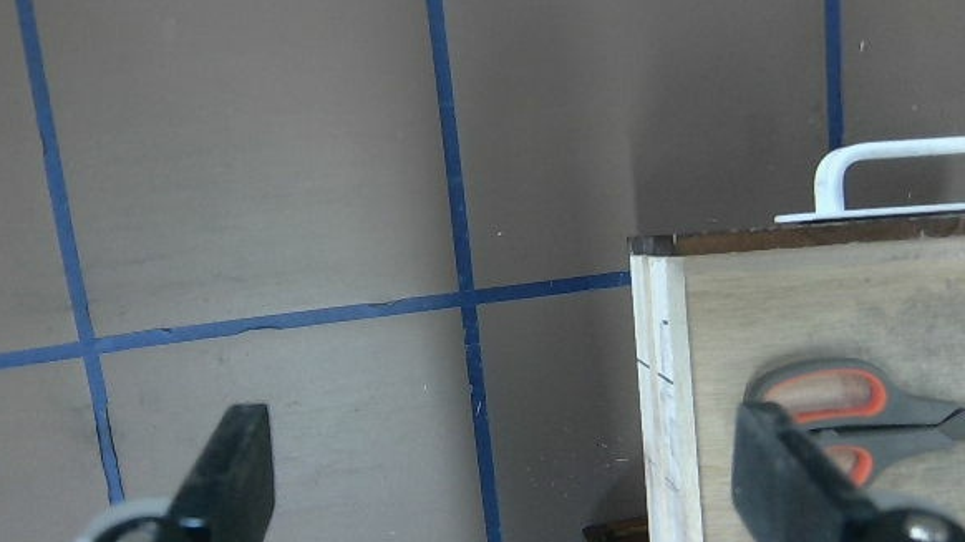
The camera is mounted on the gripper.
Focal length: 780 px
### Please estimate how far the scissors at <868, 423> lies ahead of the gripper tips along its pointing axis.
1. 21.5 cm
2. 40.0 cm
1

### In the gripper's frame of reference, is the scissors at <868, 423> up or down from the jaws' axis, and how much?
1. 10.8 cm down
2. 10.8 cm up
1

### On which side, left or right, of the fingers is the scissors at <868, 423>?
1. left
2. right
2

